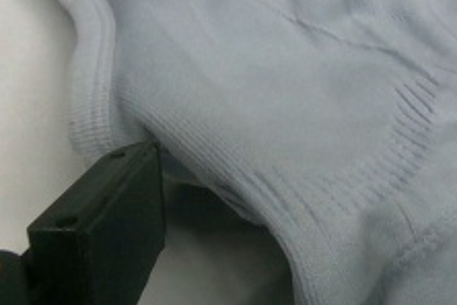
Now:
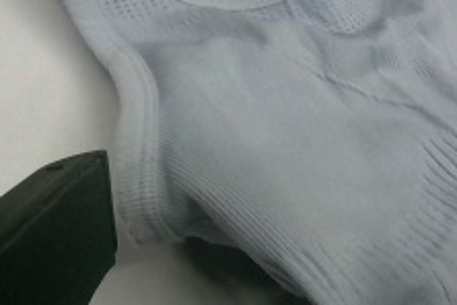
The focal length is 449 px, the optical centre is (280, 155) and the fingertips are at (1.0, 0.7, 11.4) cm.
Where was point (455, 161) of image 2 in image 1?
[428, 103]
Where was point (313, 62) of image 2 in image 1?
[284, 6]
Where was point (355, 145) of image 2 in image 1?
[324, 85]
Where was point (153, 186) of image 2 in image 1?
[105, 116]
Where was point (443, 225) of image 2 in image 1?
[411, 162]
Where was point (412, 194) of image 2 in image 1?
[381, 133]
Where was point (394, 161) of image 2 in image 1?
[364, 102]
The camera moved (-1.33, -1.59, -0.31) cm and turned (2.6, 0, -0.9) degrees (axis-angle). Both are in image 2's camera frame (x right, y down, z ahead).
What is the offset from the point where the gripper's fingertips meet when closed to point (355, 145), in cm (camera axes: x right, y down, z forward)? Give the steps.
Same point in image 1: (324, 85)
Lens distortion: small
With the camera's turn undone = (324, 85) rotated by (-2.6, 0, 0.9) degrees = (325, 106)
Disparity in y = 106 - 145 = -39 px
Pixels from centre = 106 - 155 = -49 px
Depth = (focal length * move down - pixels from centre * move ahead) / disparity = (449 * (-1.59) - (-49) * (-0.31)) / (-39) = (-713.91 - 15.19) / (-39) = -729.1 / (-39) = 18.7 cm
Right of the camera = (x - centre x) * depth / focal length = (355 - 280) * 18.7 / 449 = 3.1 cm
Down from the camera = (y - centre y) * depth / focal length = (145 - 155) * 18.7 / 449 = -0.4 cm
Offset = (right, down, depth) - fingertips = (3.1, -0.4, 18.7) - (1.0, 0.7, 11.4) = (2.1, -1.1, 7.3) cm
Between the fingers? no
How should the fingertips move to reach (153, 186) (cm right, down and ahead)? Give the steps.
Same point in image 1: (105, 116)
Lens distortion: small
With the camera's turn undone = (105, 116) rotated by (-2.6, 0, 0.9) degrees = (106, 134)
Disparity in y = 134 - 186 = -52 px
Pixels from centre = 134 - 155 = -21 px
Depth = (focal length * move down - pixels from centre * move ahead) / disparity = (449 * (-1.59) - (-21) * (-0.31)) / (-52) = (-713.91 - 6.51) / (-52) = -720.42 / (-52) = 13.9 cm
Right of the camera = (x - centre x) * depth / focal length = (153 - 280) * 13.9 / 449 = -3.9 cm
Down from the camera = (y - centre y) * depth / focal length = (186 - 155) * 13.9 / 449 = 1.0 cm
Offset = (right, down, depth) - fingertips = (-3.9, 1.0, 13.9) - (1.0, 0.7, 11.4) = (-4.9, 0.3, 2.5) cm
Between the fingers? no
